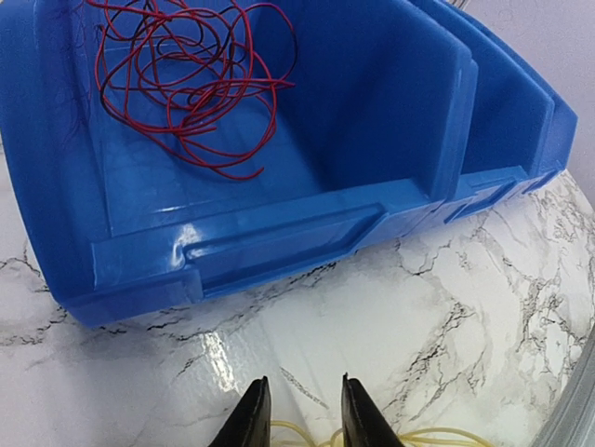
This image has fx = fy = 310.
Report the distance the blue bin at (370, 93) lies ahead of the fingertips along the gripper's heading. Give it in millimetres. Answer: 95 millimetres
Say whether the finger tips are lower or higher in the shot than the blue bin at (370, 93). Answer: lower
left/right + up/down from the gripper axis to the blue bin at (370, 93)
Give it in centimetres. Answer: right by 3.2 centimetres; up by 8.8 centimetres
